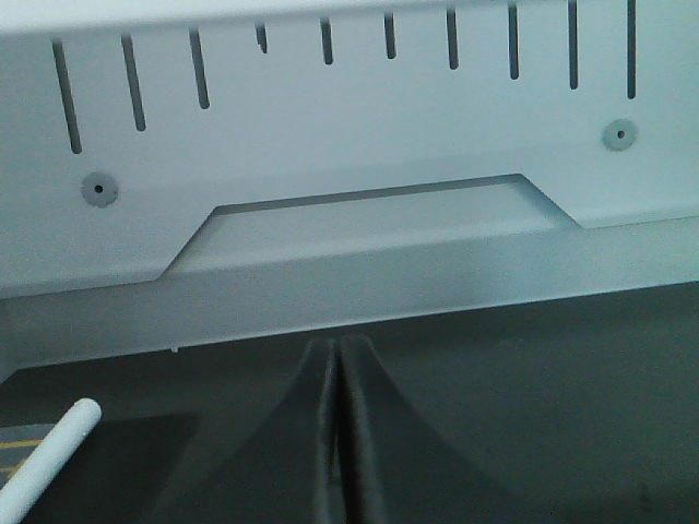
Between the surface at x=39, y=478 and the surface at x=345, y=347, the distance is 54.8 centimeters.
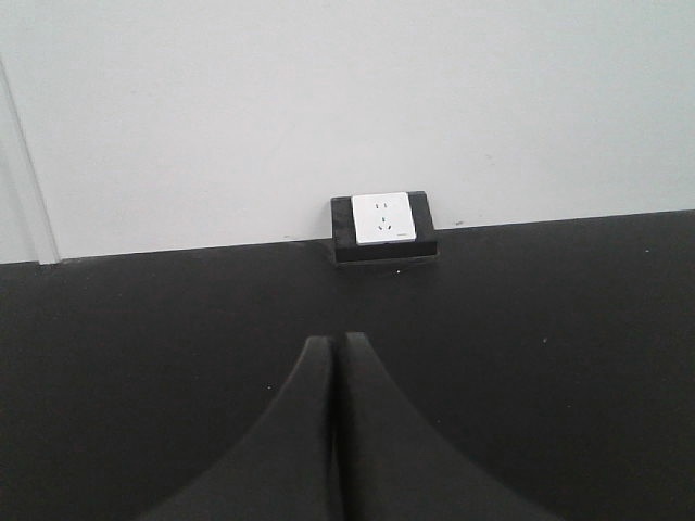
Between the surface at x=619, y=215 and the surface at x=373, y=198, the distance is 39.9 centimeters.
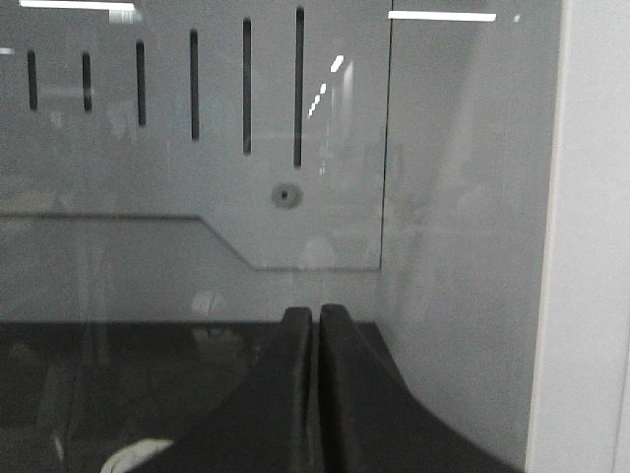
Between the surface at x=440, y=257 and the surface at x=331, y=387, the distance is 53.6 centimeters.
